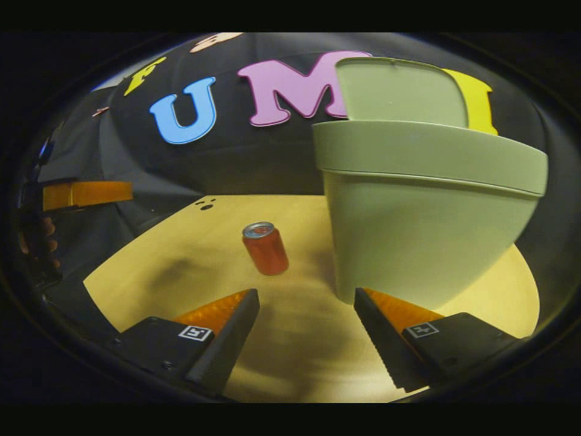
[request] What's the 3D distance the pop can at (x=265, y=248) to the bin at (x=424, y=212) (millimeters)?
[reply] 269 millimetres or so.
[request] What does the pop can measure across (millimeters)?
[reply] That'd be about 68 millimetres.
